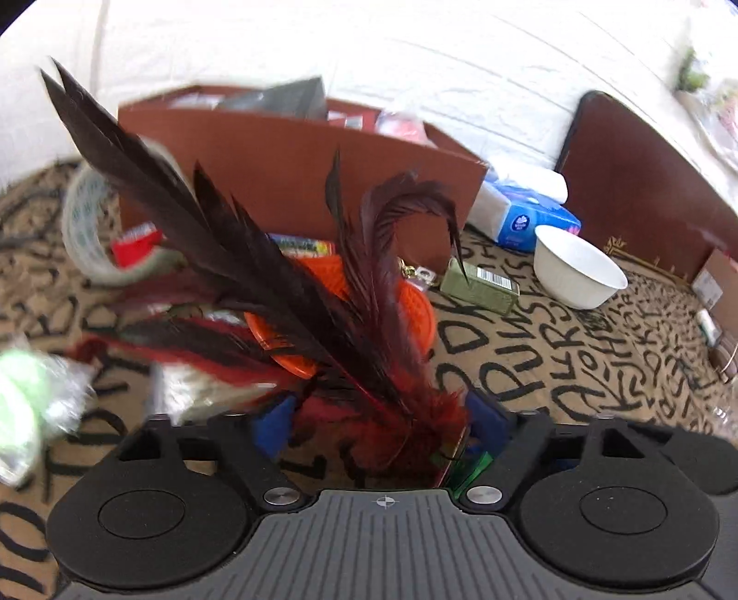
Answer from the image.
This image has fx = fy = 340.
### Figure out whether pixel <287, 298> or pixel <380, 477> is nearer the camera.
Pixel <287, 298>

### Length of the straight line joining pixel <380, 477> and pixel <487, 107>, in centimetres?
About 41.5 centimetres

### Roughly how much farther back than pixel <88, 318> is pixel <487, 107>, in centimetres?
About 20.8 centimetres

### What's the camera's distance to pixel <558, 344>, in centimetres?
About 25.9 centimetres

### Give the depth of pixel <528, 165> relative to the camera. In centimetres, please.
About 38.6 centimetres

### Let me know the depth of pixel <488, 183>. In centimetres, please.
About 36.5 centimetres

